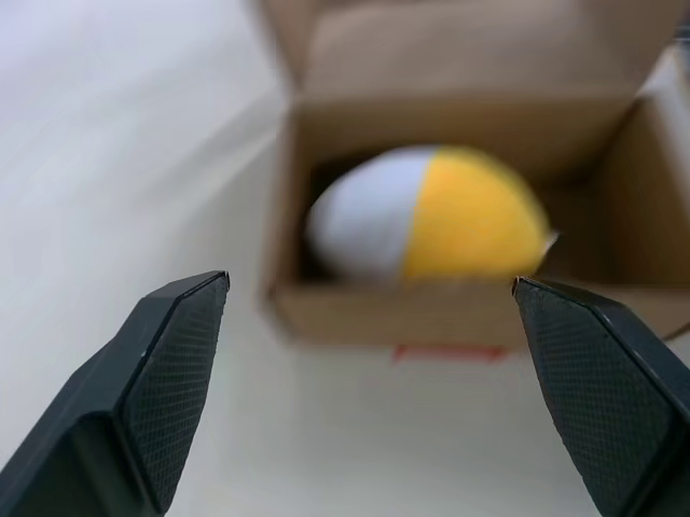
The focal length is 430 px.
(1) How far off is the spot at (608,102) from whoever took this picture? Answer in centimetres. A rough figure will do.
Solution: I'd estimate 17 centimetres.
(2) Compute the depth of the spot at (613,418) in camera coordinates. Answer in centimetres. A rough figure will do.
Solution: Depth: 7 centimetres.
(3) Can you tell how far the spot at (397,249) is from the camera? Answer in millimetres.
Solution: It's about 166 millimetres away.
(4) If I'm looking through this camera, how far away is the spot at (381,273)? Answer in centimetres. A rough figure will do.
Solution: 17 centimetres, roughly.
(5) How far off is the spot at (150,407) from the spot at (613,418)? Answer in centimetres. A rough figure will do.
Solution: roughly 7 centimetres
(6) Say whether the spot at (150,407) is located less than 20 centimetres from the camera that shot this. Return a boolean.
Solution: True
